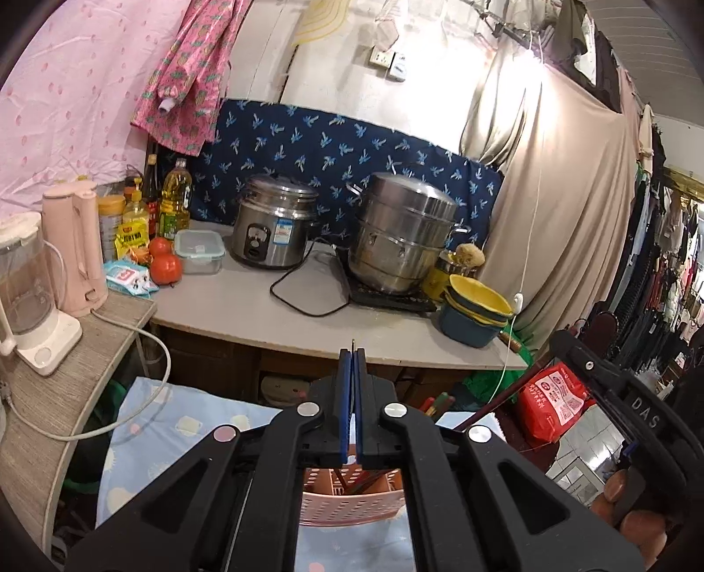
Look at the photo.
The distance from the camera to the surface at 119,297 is 422 mm.
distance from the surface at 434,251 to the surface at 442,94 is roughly 781 mm
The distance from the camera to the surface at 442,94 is 929 mm.
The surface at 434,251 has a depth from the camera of 760 mm.
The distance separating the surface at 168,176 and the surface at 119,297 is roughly 419 mm.
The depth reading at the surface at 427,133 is 1018 mm.
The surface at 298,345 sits 550 mm from the camera.
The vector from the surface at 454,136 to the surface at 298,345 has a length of 1100 mm.
